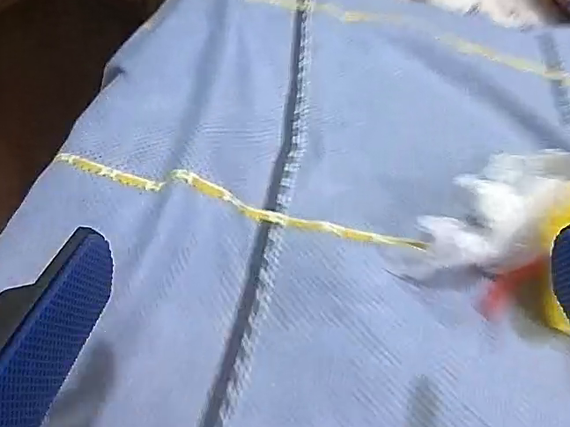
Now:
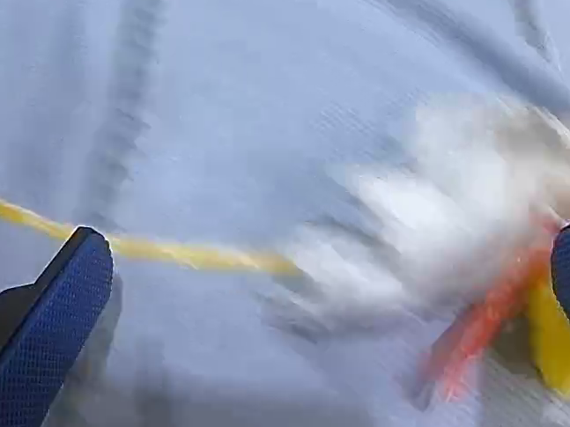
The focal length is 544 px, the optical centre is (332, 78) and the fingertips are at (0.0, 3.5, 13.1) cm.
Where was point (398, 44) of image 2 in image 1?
[472, 114]
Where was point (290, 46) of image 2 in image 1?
[398, 108]
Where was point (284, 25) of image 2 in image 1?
[393, 94]
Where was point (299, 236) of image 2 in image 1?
[413, 226]
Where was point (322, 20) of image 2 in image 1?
[420, 94]
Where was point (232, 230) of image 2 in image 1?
[368, 219]
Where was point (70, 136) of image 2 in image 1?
[254, 148]
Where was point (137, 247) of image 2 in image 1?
[305, 223]
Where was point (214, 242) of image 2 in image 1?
[357, 225]
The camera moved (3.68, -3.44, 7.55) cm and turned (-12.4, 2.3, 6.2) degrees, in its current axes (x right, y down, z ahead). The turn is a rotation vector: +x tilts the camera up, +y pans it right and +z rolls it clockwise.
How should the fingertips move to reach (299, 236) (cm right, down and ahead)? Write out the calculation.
Same point in image 1: (413, 226)
Lens distortion: small
Corrected for the turn = (413, 226) rotated by (12.4, -2.3, -6.2) degrees = (397, 97)
Parallax in y = 97 - 236 = -139 px
Pixels from centre = 97 - 78 = 19 px
Depth = (focal length · move down - pixels from centre · move ahead) / parallax = (544 · (-3.44) - 19 · 7.55) / (-139) = (-1871.36 - 143.45) / (-139) = -2014.81 / (-139) = 14.5 cm
Right of the camera = (x - centre x) · depth / focal length = (299 - 332) · 14.5 / 544 = -0.9 cm
Down from the camera = (y - centre y) · depth / focal length = (236 - 78) · 14.5 / 544 = 4.2 cm
Offset = (right, down, depth) - fingertips = (-0.9, 4.2, 14.5) - (0.0, 3.5, 13.1) = (-0.9, 0.7, 1.4) cm
Between the fingers? maybe
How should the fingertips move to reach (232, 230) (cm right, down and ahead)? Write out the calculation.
Same point in image 1: (368, 219)
Lens distortion: small
Corrected for the turn = (368, 219) rotated by (12.4, -2.3, -6.2) degrees = (354, 95)
Parallax in y = 95 - 230 = -135 px
Pixels from centre = 95 - 78 = 17 px
Depth = (focal length · move down - pixels from centre · move ahead) / parallax = (544 · (-3.44) - 17 · 7.55) / (-135) = (-1871.36 - 128.35) / (-135) = -1999.71 / (-135) = 14.8 cm
Right of the camera ≈ -2.9 cm
Down from the camera ≈ 4.3 cm
Offset = (right, down, depth) - fingertips = (-2.9, 4.3, 14.8) - (0.0, 3.5, 13.1) = (-2.9, 0.8, 1.7) cm
Between the fingers? no
